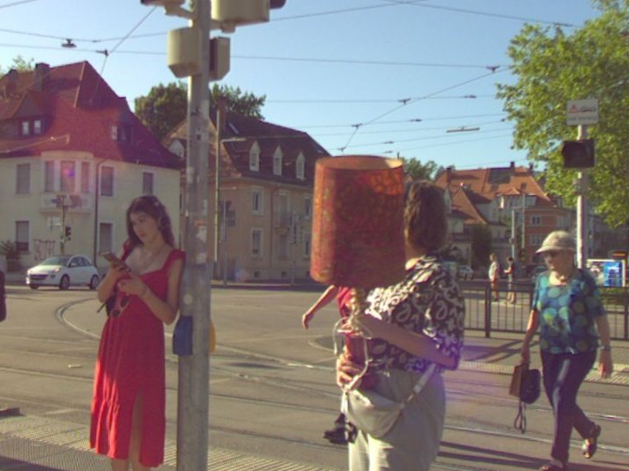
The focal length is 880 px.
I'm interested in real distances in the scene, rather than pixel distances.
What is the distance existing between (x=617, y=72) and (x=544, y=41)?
4545mm

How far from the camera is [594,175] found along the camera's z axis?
159 feet

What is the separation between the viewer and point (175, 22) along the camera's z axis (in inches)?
170

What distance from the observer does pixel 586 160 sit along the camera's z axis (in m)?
48.3

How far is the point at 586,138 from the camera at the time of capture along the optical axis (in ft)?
157

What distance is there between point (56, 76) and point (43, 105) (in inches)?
186

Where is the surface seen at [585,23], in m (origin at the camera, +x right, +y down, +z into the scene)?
(15.65, -12.33, 56.06)

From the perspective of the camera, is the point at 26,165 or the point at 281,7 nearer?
the point at 281,7

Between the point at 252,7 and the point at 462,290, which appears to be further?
the point at 252,7

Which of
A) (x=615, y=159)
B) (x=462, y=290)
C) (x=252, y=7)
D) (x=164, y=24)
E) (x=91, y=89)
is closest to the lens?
(x=462, y=290)

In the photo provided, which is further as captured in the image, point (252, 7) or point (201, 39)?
point (252, 7)

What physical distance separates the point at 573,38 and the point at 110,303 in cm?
4735

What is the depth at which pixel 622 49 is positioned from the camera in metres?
50.2

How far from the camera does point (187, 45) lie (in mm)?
4258

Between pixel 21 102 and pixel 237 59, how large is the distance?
49.8 meters

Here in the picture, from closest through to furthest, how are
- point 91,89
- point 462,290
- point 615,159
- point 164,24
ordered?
1. point 462,290
2. point 164,24
3. point 615,159
4. point 91,89

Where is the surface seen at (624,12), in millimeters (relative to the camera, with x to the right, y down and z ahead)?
(16638, -12002, 52450)

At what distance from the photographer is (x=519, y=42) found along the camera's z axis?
189 feet

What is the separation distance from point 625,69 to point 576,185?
739 cm

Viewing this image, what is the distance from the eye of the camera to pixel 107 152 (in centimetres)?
4987

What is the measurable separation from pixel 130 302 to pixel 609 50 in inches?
2042

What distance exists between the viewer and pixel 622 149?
1942 inches

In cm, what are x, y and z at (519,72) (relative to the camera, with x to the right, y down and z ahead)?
(1201, -959, 5629)
